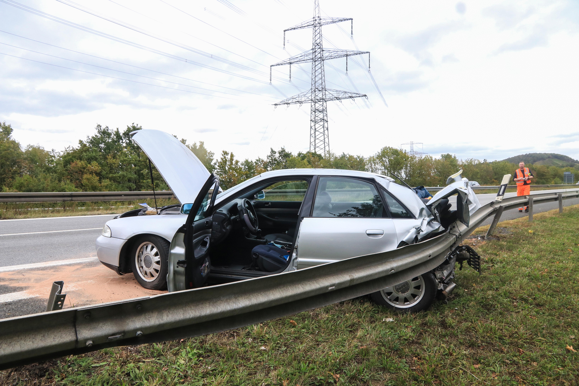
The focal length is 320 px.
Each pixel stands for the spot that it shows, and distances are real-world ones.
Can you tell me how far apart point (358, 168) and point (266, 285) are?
28.3 meters

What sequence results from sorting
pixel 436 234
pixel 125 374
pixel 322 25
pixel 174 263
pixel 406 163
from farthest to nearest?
pixel 406 163 > pixel 322 25 > pixel 436 234 > pixel 174 263 > pixel 125 374

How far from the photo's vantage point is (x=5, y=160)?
33969 millimetres

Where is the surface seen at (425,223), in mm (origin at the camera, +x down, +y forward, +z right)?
(290, 3119, 1304)

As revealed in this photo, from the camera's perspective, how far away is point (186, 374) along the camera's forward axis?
7.19ft

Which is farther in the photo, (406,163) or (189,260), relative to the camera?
(406,163)

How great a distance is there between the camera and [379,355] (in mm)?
2477

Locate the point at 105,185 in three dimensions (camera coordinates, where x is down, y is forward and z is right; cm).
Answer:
(-68, 3019, -1711)

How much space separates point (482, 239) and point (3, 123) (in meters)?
52.0

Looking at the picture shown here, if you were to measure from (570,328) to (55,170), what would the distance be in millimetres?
46779

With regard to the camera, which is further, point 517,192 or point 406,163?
point 406,163

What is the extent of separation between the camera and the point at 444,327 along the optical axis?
2.96 m

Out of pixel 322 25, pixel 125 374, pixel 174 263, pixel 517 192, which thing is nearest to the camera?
pixel 125 374

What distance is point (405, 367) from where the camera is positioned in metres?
2.34

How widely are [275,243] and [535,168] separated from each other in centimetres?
8206

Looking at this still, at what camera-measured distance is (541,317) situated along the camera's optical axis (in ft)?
10.1

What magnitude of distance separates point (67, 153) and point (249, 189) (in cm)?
4766

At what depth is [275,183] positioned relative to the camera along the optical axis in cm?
374

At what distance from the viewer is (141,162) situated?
2998 cm

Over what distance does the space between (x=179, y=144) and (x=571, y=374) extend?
3886mm

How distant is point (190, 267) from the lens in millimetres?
2715

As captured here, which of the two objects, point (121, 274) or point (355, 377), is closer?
point (355, 377)

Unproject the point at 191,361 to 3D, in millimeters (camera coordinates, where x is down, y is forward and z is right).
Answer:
(1204, 2314, -703)
